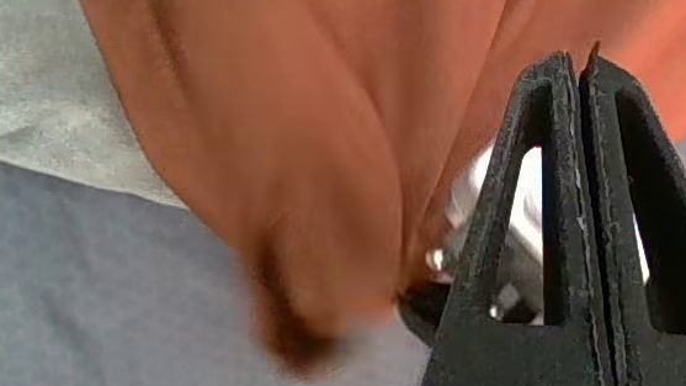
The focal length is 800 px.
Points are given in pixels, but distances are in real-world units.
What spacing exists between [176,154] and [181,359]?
0.311 feet

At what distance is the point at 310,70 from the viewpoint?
290mm

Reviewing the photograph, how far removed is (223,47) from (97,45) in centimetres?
3.9

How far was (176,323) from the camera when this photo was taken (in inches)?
13.42

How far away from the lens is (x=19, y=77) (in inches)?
10.82

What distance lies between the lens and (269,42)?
28.5cm

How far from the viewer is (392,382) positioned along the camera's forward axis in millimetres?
396

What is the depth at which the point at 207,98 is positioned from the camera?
28.9cm

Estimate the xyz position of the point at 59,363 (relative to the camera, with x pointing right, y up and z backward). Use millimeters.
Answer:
(-101, -61, -327)

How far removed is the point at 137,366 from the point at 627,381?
28.8 centimetres

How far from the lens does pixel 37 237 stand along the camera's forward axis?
31.0cm

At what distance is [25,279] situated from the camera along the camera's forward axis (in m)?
0.313

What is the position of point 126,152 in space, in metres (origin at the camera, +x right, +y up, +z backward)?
(-0.074, 0.015, -0.299)

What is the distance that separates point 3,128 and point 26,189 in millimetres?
33

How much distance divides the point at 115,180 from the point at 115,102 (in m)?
0.029

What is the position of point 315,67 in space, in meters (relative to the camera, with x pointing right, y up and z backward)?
(-0.009, 0.045, -0.290)

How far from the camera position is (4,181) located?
0.300 m

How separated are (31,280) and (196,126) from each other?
8.1 centimetres
